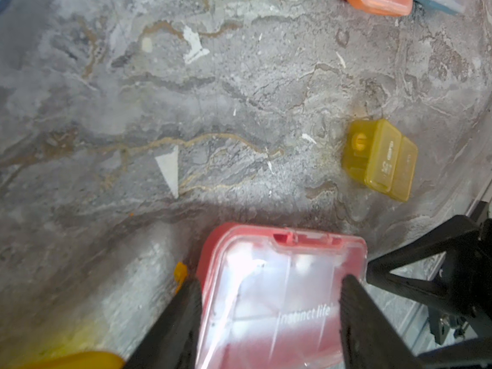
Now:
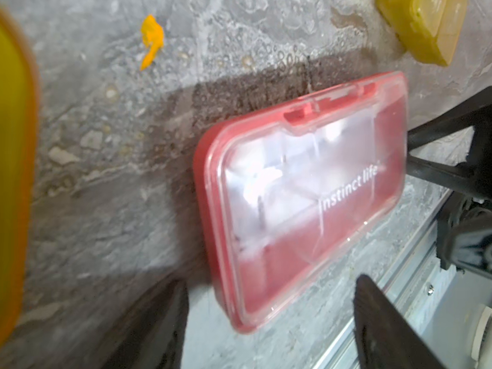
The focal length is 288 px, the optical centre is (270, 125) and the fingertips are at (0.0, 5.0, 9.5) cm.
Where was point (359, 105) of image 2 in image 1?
[326, 250]
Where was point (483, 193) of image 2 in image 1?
[456, 310]
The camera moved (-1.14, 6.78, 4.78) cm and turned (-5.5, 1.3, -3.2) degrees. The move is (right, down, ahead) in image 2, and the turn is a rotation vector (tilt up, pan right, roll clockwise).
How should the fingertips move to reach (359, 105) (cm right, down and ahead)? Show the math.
Same point in image 1: (326, 250)
Lens distortion: small, but non-square pixels can throw off triangulation
Estimated depth: about 11.6 cm
Right of the camera = (x - centre x) * depth / focal length = (359 - 270) * 11.6 / 288 = 3.6 cm
Down from the camera = (y - centre y) * depth / focal length = (105 - 125) * 11.6 / 288 = -0.8 cm
From the fingertips = (right, down, depth) - fingertips = (3.6, -0.8, 11.6) - (0.0, 5.0, 9.5) = (3.6, -5.8, 2.1) cm
Is that point where the fingertips would close? no
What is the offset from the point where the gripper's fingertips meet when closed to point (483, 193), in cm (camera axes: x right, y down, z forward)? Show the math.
Same point in image 1: (456, 310)
Lens distortion: small, but non-square pixels can throw off triangulation
Estimated depth: about 17.4 cm
Right of the camera: about 12.9 cm
Down from the camera: about 3.8 cm
From the fingertips = (right, down, depth) - fingertips = (12.9, 3.8, 17.4) - (0.0, 5.0, 9.5) = (12.9, -1.2, 7.9) cm
Is that point where the fingertips would close? no
